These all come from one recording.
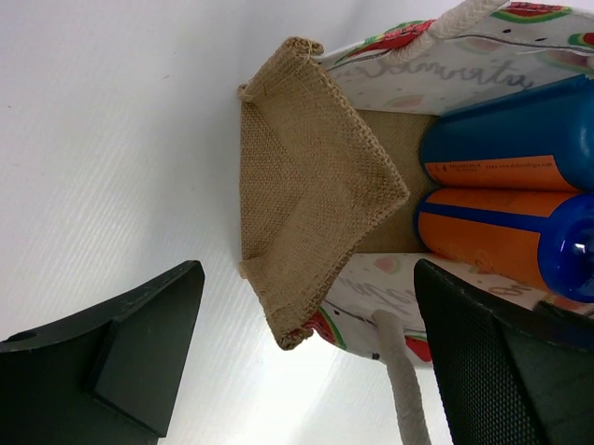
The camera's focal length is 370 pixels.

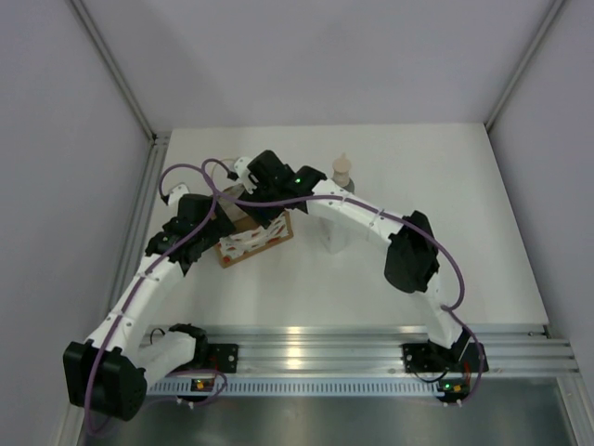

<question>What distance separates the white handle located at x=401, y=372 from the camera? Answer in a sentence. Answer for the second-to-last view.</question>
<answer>The range from the camera to the white handle located at x=401, y=372 is 13 centimetres.</answer>
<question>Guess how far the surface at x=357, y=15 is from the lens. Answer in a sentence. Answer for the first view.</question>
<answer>In camera coordinates, the surface at x=357, y=15 has a depth of 27 centimetres.</answer>
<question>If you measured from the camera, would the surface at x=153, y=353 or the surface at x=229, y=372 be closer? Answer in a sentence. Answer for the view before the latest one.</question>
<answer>Between the surface at x=153, y=353 and the surface at x=229, y=372, the lens is nearest to the surface at x=153, y=353.</answer>
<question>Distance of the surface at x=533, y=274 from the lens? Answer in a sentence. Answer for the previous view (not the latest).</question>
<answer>The distance between the lens and the surface at x=533, y=274 is 19 centimetres.</answer>
